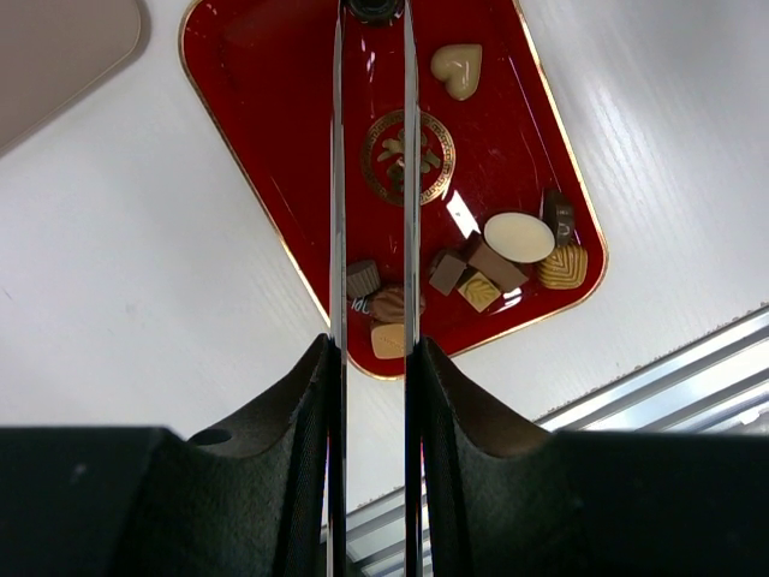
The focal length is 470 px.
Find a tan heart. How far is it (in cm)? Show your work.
Position in the image: (454, 65)
Edges: (431, 72), (480, 72)
Span in pixels = 480 - 431 = 49 px
True span ≈ 2.6 cm
Distance = focal length × true span / span in pixels = 470 × 2.6 / 49 = 24.9 cm
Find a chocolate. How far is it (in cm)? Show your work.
Position in the image: (447, 269)
Edges: (435, 288), (456, 253)
Span in pixels = √((456 - 435)² + (288 - 253)²) = 41 px
True span ≈ 2.4 cm
Distance = focal length × true span / span in pixels = 470 × 2.4 / 41 = 27.5 cm
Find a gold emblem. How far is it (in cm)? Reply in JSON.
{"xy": [382, 150], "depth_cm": 27.3}
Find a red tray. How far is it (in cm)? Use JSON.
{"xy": [257, 59], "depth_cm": 26.0}
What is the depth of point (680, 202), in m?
0.28
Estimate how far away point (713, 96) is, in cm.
25.7
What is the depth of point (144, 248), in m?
0.30
